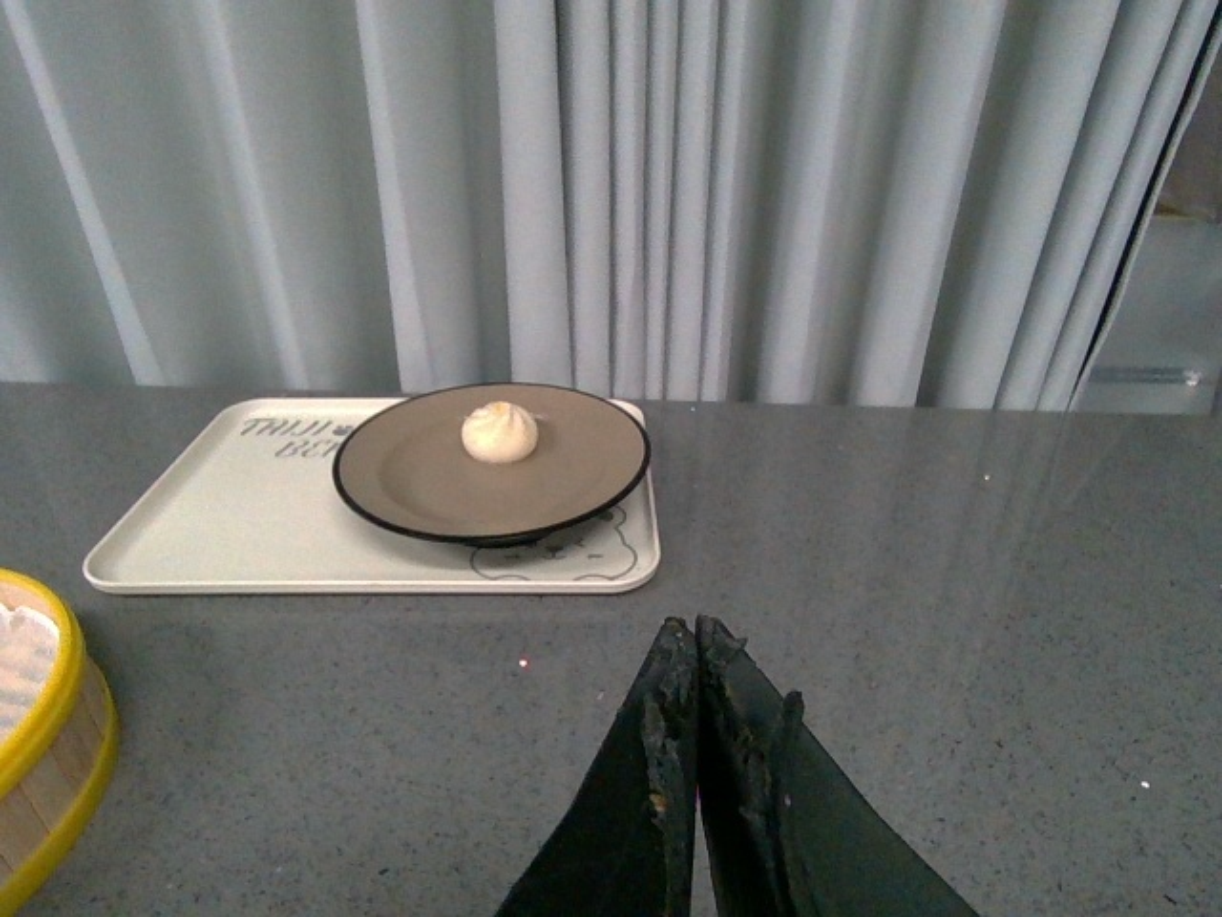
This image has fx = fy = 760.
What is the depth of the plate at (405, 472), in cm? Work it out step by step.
Actual size ≈ 22.2 cm
Edge pixels: (335, 465), (646, 465)
Size in the image = 646 - 335 = 311 px
Distance = focal length * actual size / size in the image = 760 * 22.2 / 311 = 54.3 cm
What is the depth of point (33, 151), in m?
0.661
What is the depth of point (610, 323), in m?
0.713
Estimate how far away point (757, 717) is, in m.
0.077
